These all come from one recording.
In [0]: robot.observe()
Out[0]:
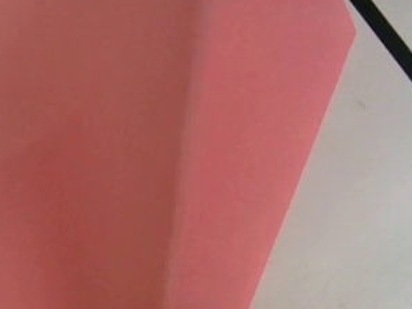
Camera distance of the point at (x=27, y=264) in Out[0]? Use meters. 0.10 meters
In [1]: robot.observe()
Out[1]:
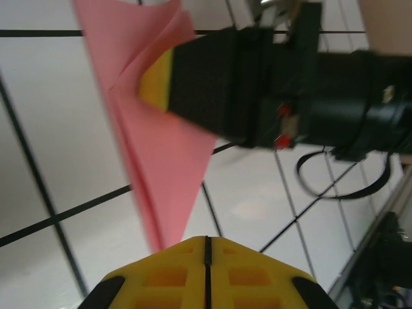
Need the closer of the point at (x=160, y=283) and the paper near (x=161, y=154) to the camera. the point at (x=160, y=283)
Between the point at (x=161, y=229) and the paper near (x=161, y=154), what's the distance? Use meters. 0.05 meters
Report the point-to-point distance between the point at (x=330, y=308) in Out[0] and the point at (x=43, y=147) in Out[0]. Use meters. 0.06 meters
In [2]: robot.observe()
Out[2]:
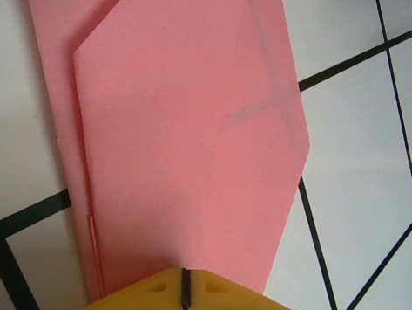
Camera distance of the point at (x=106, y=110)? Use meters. 0.08 meters
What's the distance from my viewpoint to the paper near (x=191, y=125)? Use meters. 0.10 meters
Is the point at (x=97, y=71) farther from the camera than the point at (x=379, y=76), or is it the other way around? the point at (x=379, y=76)
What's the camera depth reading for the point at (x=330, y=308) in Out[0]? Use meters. 0.11 meters
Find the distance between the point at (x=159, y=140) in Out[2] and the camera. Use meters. 0.09 meters
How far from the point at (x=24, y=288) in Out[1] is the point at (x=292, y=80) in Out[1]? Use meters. 0.16 meters
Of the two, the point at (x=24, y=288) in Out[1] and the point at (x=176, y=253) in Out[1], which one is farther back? the point at (x=24, y=288) in Out[1]
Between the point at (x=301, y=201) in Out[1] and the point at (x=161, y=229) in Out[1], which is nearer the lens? the point at (x=161, y=229) in Out[1]
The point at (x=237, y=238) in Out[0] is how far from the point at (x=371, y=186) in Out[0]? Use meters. 0.03 meters
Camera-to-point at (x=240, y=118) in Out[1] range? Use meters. 0.14 meters
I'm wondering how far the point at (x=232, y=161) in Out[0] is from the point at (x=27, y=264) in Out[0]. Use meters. 0.04 meters
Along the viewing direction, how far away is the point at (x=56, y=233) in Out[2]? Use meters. 0.08 meters
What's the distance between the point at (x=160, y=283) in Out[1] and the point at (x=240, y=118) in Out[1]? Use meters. 0.09 meters
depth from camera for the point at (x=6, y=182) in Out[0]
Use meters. 0.10 meters
